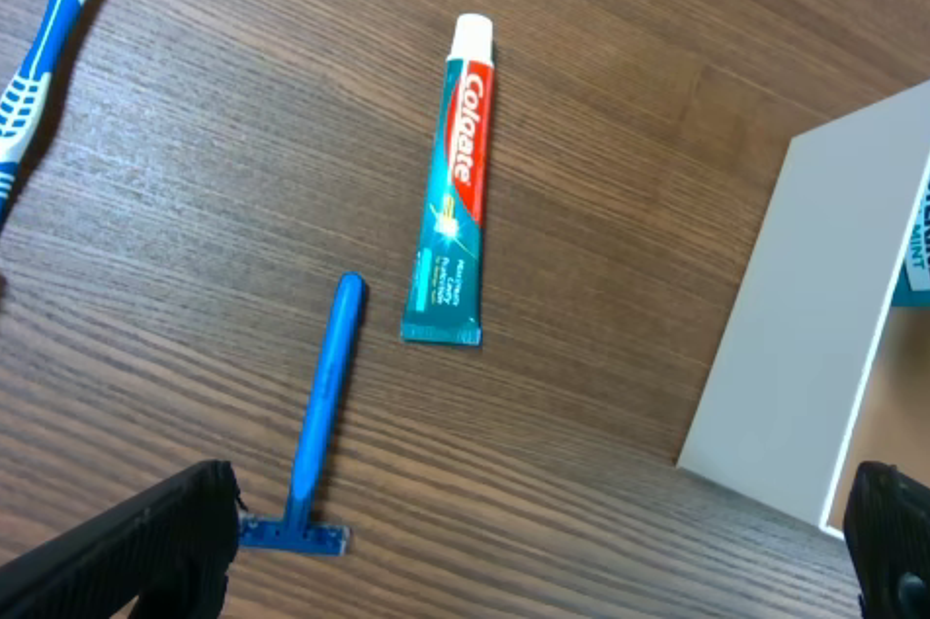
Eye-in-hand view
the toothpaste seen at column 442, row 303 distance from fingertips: 0.181 meters
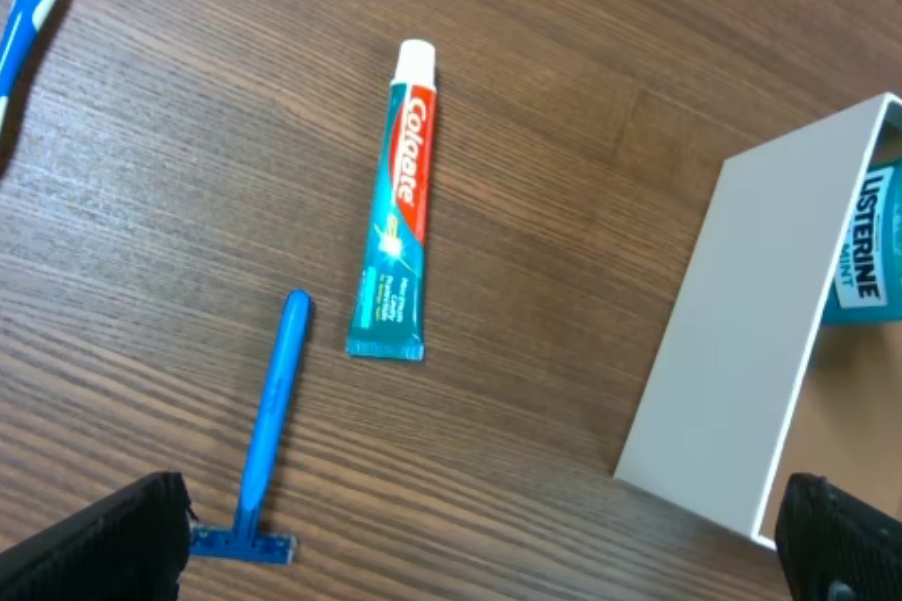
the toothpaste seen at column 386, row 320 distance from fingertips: 0.181 meters
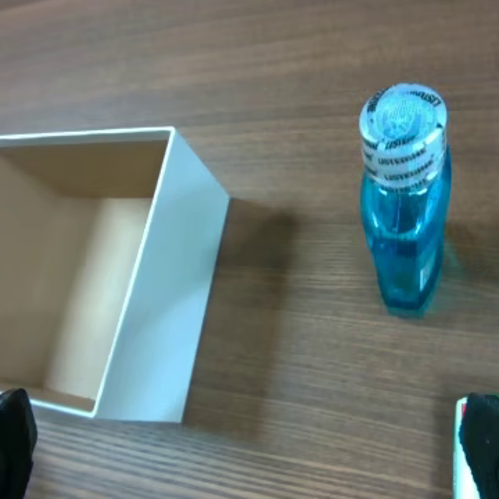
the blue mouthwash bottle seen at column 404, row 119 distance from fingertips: 0.119 meters
